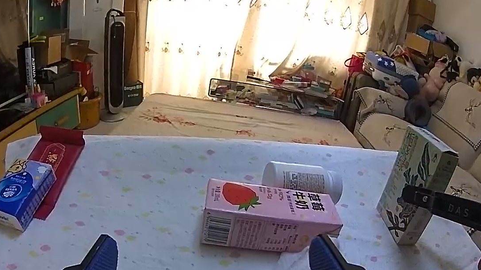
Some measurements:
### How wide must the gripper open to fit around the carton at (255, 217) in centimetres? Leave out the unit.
5.7

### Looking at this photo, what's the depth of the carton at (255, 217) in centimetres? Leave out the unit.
20.8

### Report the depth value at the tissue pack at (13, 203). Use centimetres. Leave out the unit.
20.0

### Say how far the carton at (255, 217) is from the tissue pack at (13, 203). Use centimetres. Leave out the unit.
21.7

